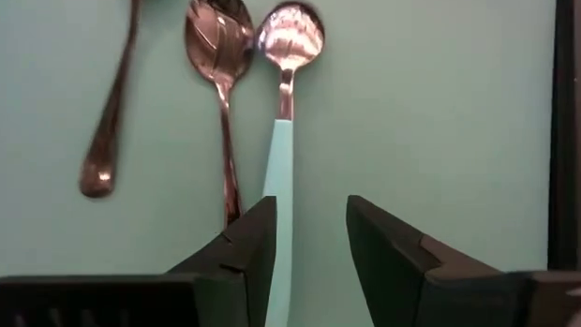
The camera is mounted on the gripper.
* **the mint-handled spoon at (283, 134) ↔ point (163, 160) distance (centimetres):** 6.7
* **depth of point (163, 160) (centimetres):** 16.6
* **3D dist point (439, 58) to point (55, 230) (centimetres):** 23.2
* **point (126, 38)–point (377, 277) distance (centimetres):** 19.1
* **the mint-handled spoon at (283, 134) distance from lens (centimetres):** 16.2
